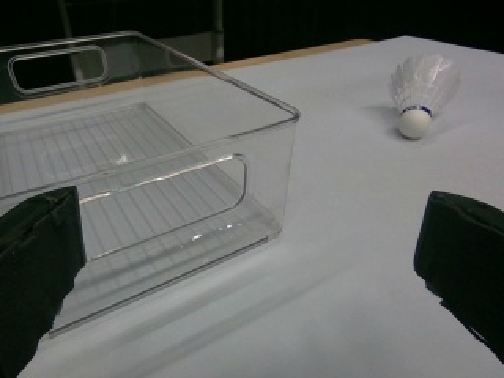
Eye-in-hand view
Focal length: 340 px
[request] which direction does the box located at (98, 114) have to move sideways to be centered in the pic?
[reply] right
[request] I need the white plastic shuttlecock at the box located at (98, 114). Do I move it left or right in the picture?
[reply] left
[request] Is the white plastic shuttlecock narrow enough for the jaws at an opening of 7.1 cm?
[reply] yep
